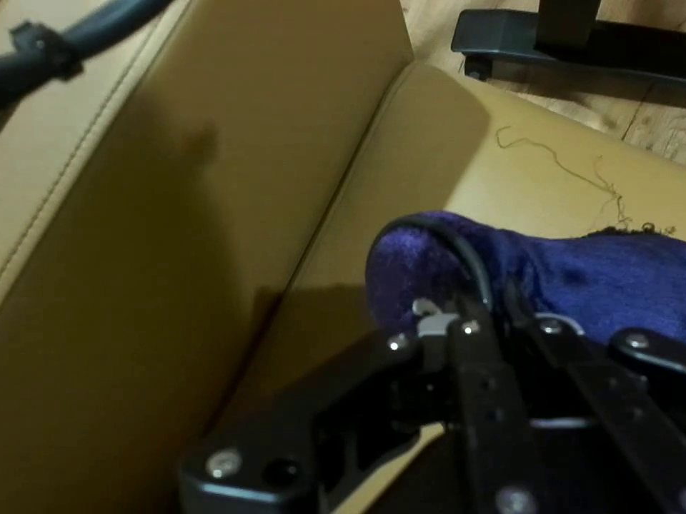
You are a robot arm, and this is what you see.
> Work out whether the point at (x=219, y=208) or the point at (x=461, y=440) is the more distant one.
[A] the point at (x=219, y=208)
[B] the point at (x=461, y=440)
[A] the point at (x=219, y=208)
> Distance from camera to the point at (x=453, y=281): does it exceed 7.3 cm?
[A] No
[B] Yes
[B] Yes
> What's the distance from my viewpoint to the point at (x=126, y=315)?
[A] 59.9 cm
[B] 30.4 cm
[B] 30.4 cm
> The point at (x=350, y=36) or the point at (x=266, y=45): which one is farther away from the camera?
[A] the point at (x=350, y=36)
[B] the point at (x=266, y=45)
[A] the point at (x=350, y=36)
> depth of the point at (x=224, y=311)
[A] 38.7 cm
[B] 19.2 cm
[A] 38.7 cm
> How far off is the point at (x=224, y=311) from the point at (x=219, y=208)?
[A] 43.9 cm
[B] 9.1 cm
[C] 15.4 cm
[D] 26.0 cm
[B] 9.1 cm
